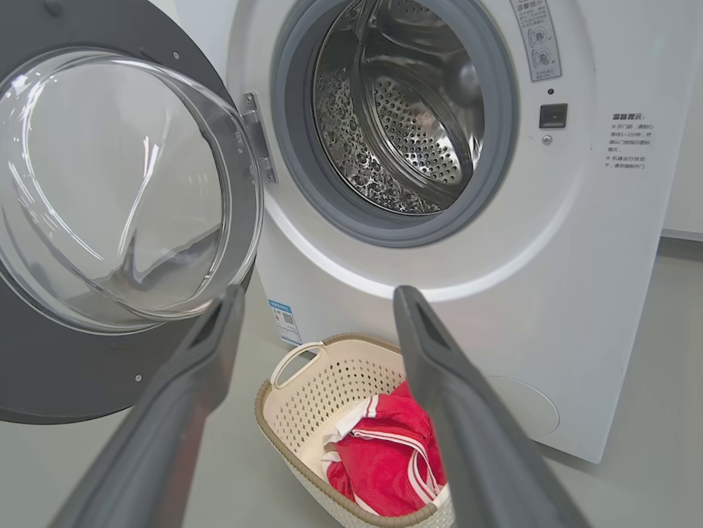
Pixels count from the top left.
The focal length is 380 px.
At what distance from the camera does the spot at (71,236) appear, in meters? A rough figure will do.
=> Roughly 0.31m.
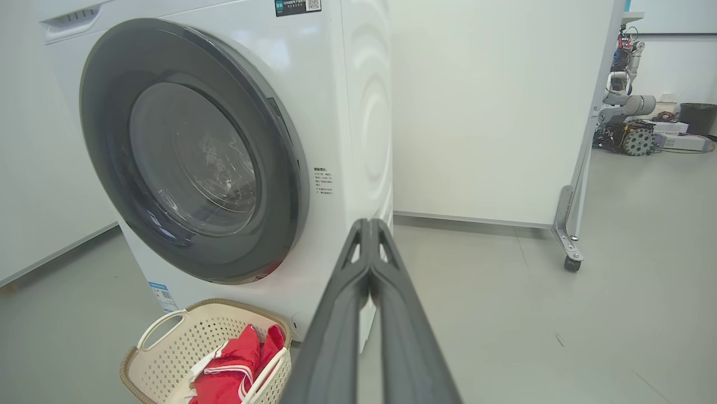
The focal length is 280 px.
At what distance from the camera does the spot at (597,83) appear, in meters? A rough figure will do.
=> Roughly 0.70m.
